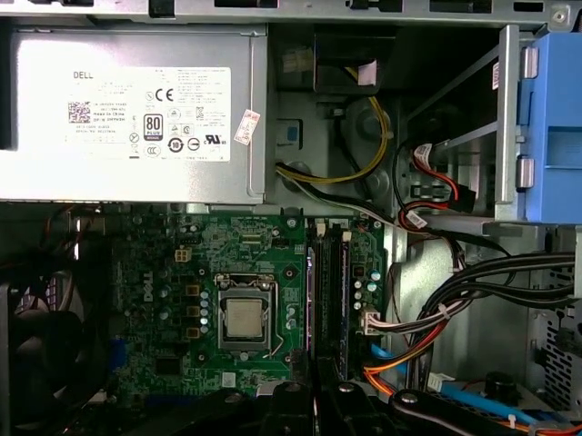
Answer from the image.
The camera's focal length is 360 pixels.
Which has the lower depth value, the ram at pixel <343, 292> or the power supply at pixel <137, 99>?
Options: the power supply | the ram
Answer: the power supply
